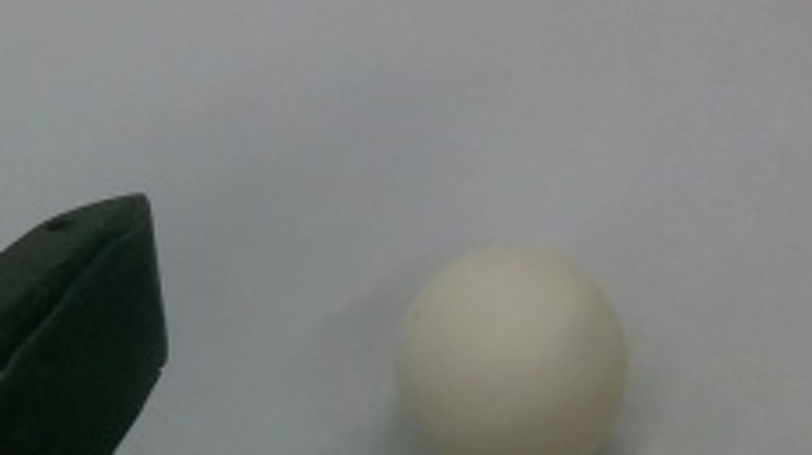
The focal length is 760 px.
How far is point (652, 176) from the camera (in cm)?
19.3
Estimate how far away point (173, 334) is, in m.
0.155
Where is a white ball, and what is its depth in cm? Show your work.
Location: (512, 358)
Endpoints: (400, 367), (624, 367)
Size in the image = 624 - 400 = 224 px
Real size: about 3.7 cm
Distance = focal length * real size / size in the image = 760 * 3.7 / 224 = 12.6 cm
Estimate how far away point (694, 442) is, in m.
0.147
